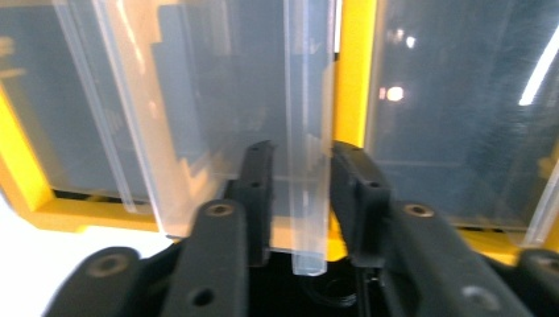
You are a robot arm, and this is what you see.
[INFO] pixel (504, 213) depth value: 12 cm
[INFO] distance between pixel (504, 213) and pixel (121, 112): 17 cm
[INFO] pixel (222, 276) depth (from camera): 5 cm
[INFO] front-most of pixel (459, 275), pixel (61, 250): Pixel (459, 275)
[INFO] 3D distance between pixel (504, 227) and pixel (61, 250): 28 cm
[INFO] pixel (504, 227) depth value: 13 cm
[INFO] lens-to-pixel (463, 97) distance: 12 cm
